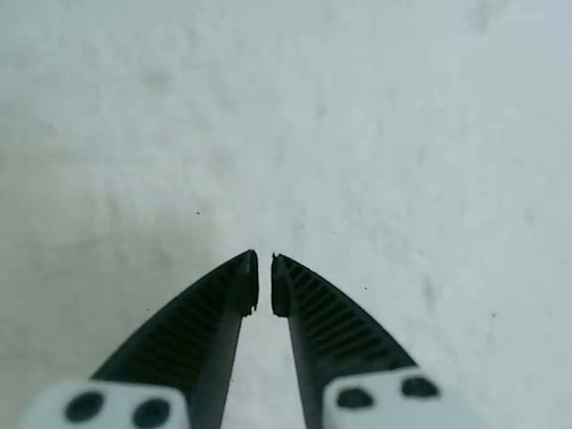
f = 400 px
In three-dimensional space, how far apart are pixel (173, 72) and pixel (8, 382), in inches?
6 in
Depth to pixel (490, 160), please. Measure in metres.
0.20 m
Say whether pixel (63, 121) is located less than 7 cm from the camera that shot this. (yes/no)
no
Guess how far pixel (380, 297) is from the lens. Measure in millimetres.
181 mm
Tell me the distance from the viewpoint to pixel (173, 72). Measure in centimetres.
20 cm
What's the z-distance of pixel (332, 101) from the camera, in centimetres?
20 cm
